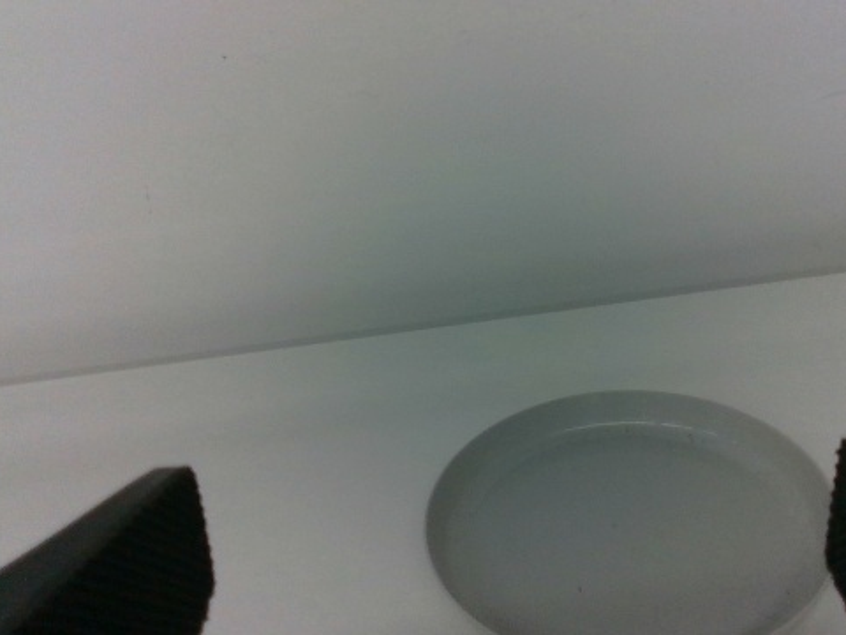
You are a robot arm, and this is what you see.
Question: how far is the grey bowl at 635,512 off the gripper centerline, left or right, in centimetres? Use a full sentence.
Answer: The left/right displacement of the grey bowl at 635,512 relative to the tool tip is 6.7 centimetres right.

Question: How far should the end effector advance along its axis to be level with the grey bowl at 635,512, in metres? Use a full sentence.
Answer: The axial distance from the jaws to the grey bowl at 635,512 is 0.244 metres.

